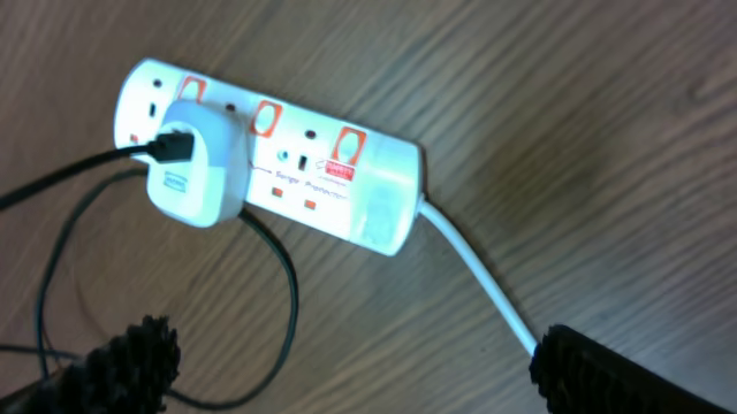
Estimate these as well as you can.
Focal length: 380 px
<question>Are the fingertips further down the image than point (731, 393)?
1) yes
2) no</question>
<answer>2)</answer>
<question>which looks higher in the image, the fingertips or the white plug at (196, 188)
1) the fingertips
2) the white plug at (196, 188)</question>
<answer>2)</answer>
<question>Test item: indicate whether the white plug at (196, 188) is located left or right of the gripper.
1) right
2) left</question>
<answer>2)</answer>
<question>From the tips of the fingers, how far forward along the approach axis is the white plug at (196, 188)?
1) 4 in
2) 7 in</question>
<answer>1)</answer>
